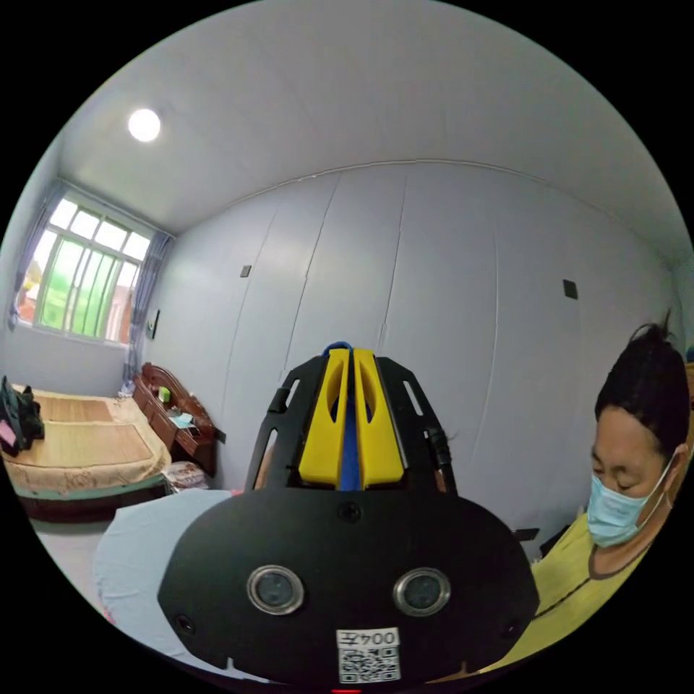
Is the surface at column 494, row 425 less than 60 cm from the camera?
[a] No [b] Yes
a

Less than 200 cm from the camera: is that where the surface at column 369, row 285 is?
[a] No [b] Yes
b

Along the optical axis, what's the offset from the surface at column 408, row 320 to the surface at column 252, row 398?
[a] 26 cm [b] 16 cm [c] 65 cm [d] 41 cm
a

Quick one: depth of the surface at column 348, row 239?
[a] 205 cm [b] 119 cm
b

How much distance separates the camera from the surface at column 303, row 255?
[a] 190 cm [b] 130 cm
b

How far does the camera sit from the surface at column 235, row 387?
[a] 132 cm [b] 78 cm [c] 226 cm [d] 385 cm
a

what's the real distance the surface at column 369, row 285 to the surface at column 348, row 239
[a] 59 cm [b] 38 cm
b

